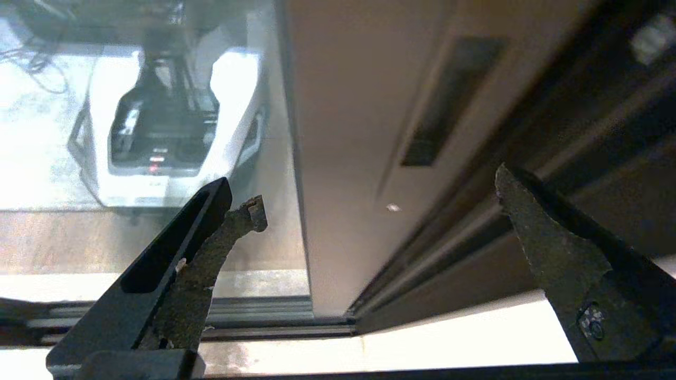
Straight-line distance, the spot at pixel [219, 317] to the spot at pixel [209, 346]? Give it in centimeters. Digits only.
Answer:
8.6
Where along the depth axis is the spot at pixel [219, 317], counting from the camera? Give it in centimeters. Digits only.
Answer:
103.2
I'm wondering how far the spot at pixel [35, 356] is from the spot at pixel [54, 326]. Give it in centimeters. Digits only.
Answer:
11.6
